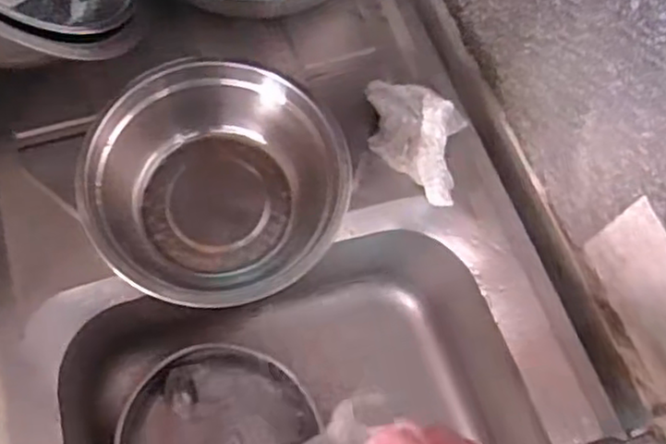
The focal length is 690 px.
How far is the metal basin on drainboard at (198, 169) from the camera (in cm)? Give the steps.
Edge pixels: (75, 179), (353, 181)
True span: about 25.2 cm
Span in pixels = sqrt((353 - 75)^2 + (181 - 179)^2) = 278 px
Depth = focal length * true span / span in pixels = 690 * 25.2 / 278 = 62.5 cm
